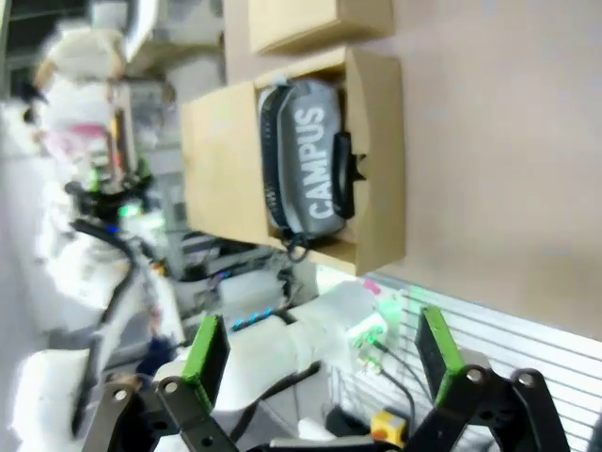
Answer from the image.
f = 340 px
(1) Now determine: the surface at (274, 299) or the surface at (172, 240), which is farther from the camera?
Solution: The surface at (274, 299)
(2) Estimate the camera's range to the surface at (377, 250).
Solution: 38 cm
(3) Could you tell me how far apart the surface at (435, 239) and the surface at (155, 190) really are?
Solution: 192 cm
(4) Between the surface at (265, 270) and the surface at (396, 227), which is nearer the lens?
Solution: The surface at (396, 227)
(5) Between the surface at (172, 240) and the surface at (265, 270), what's the distance?
Solution: 64 cm
(6) Can you measure the surface at (396, 227) to the surface at (377, 250)?
Solution: 4 cm
